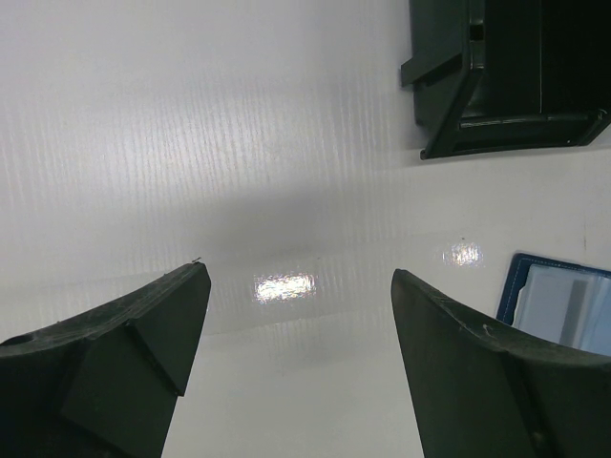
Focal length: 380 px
From this vantage point, how far off is the spot at pixel column 278, row 232? Use a full sentence.
The spot at pixel column 278, row 232 has a depth from the camera of 24.9 cm.
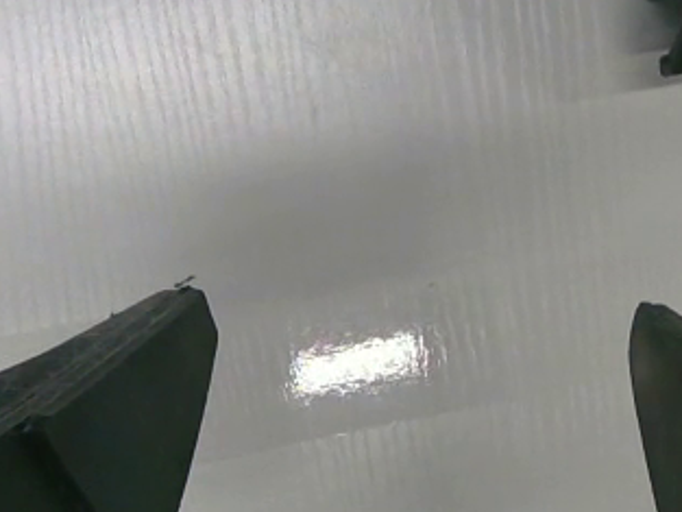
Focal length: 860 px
From this vantage point, how far off is the spot at pixel column 299, row 428? Use a full sentence.
The spot at pixel column 299, row 428 has a depth from the camera of 26.4 cm.
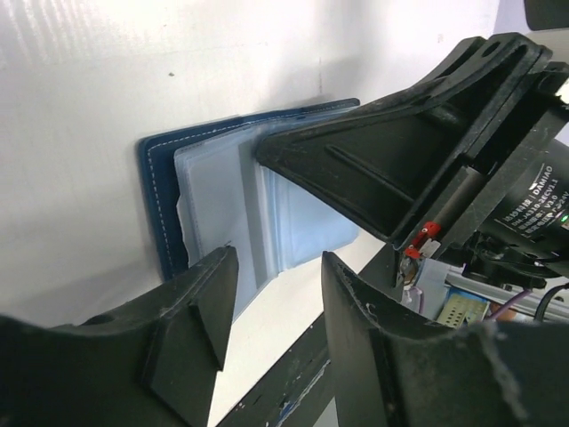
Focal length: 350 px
From this vantage point, how far off is the spot at pixel column 453, row 315? Use a full sentence.
The spot at pixel column 453, row 315 has a depth from the camera of 80.7 cm.
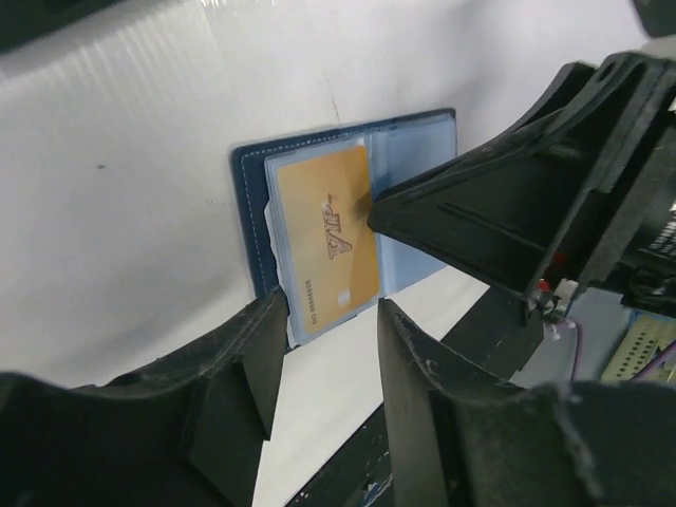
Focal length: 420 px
From this vantage point, how far off is the spot at pixel column 477, row 45? Use a full sentence.
The spot at pixel column 477, row 45 has a depth from the camera of 26.3 cm.
